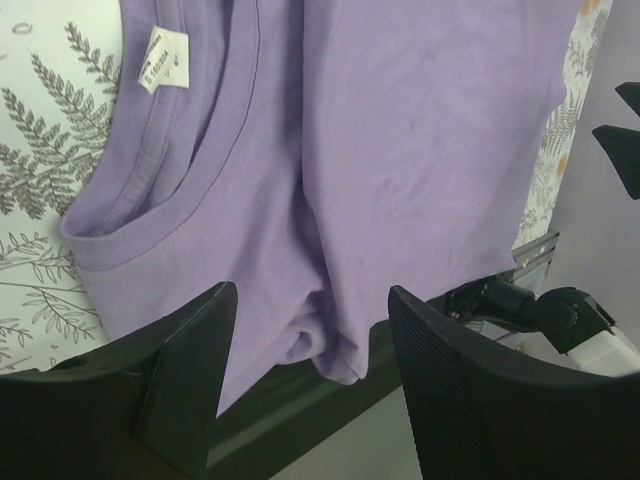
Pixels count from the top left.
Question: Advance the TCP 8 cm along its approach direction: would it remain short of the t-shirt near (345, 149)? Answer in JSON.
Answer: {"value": true}

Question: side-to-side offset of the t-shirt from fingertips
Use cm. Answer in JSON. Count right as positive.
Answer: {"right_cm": 2.5}

